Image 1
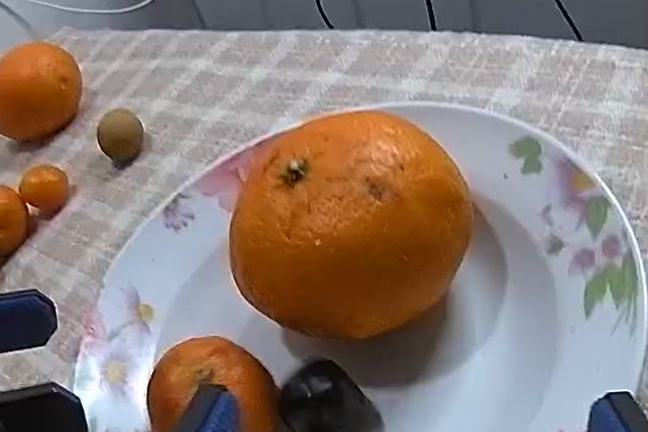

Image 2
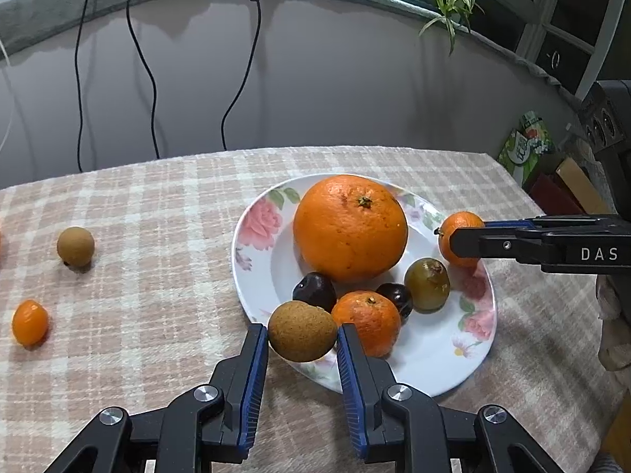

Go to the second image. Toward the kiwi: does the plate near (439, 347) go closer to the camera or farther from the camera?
closer
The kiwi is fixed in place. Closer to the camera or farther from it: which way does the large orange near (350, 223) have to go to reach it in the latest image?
closer
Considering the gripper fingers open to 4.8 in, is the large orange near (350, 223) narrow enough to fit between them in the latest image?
yes
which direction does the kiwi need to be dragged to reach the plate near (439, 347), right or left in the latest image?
right
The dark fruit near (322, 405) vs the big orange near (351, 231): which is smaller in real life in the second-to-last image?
the dark fruit
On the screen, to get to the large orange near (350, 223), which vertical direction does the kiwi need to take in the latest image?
up
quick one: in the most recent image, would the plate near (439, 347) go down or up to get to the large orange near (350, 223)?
up
